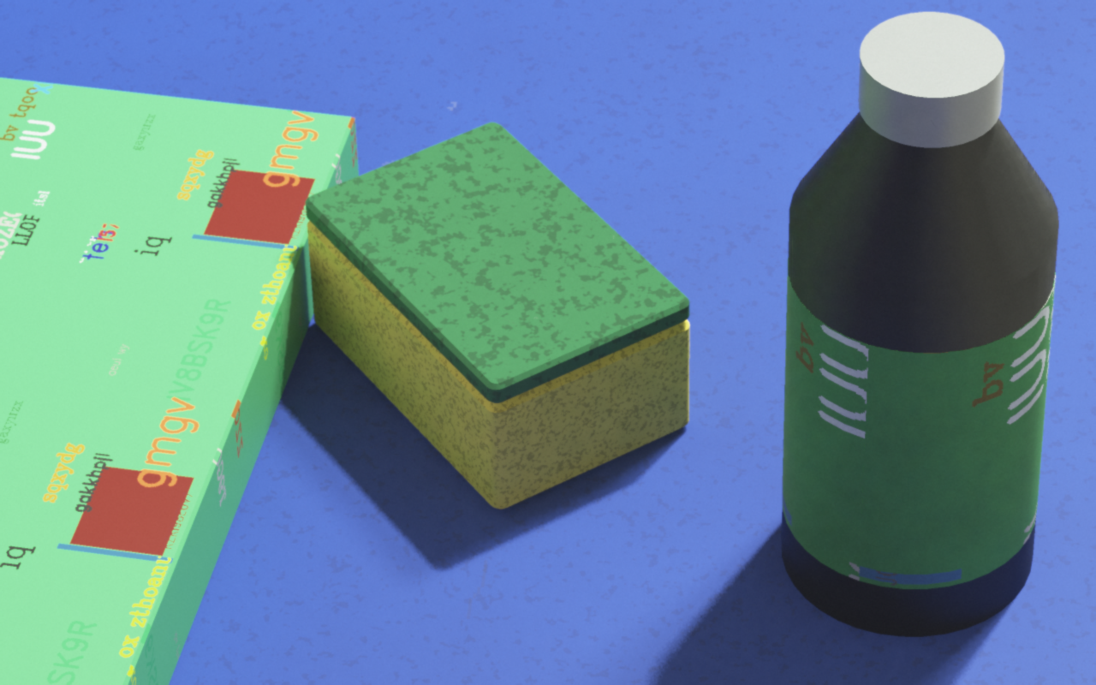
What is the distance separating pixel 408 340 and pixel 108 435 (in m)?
0.074

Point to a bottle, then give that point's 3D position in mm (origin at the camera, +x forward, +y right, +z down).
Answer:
[917,343], at (864, 78, 0)

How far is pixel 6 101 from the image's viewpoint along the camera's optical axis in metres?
1.036

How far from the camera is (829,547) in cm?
91.3

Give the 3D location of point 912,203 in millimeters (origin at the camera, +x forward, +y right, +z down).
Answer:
(853, 76, -29)

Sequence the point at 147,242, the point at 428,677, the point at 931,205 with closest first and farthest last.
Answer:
the point at 931,205
the point at 428,677
the point at 147,242

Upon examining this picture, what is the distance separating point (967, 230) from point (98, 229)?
0.243m

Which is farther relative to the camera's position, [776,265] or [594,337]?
[776,265]

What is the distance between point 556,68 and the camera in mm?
1086

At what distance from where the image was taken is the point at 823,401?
0.888m

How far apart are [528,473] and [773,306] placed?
93mm

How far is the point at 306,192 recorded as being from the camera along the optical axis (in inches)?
39.59

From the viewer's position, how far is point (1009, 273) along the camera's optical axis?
33.87 inches

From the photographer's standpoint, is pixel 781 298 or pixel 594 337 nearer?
pixel 594 337

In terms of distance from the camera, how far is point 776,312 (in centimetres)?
100.8

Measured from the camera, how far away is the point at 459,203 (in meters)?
0.979

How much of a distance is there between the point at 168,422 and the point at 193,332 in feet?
0.105

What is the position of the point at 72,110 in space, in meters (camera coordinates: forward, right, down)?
(1.033, -0.120, -0.058)
